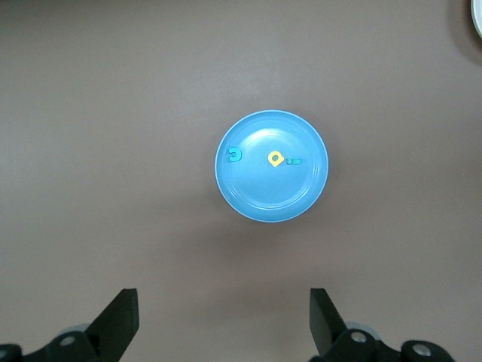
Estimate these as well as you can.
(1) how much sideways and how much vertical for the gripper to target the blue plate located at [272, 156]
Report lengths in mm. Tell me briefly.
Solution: You'd go 61 millimetres right and 80 millimetres up.
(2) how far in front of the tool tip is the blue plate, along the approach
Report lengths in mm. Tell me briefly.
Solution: It's 365 millimetres.
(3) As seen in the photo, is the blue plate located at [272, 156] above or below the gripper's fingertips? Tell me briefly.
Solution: The blue plate located at [272, 156] appears above the gripper's fingertips in the photo.
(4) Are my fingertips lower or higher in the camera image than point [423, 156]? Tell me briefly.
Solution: The fingertips are lower in the camera image.
